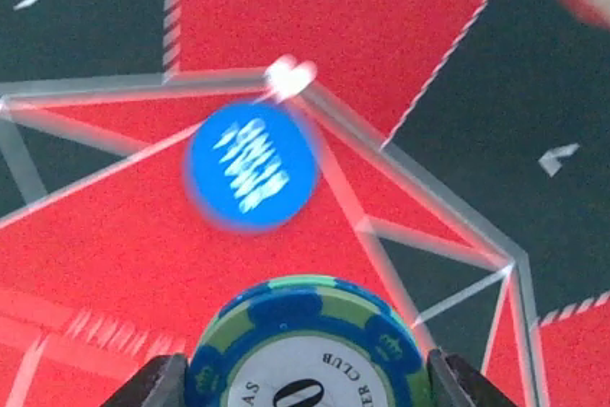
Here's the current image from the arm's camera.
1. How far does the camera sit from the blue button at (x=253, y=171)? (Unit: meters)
0.211 m.
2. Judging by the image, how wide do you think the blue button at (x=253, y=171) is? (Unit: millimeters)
48 mm.
